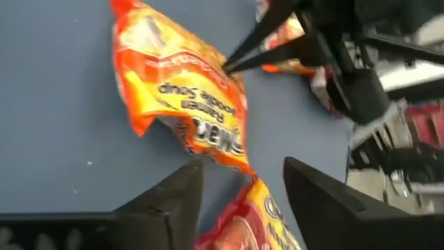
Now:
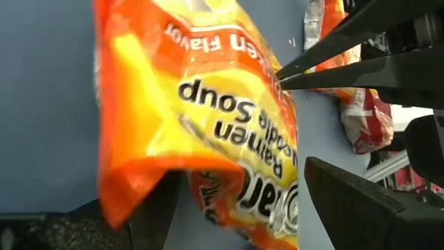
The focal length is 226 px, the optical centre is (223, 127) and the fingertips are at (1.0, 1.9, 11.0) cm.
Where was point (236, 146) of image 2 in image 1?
[192, 110]
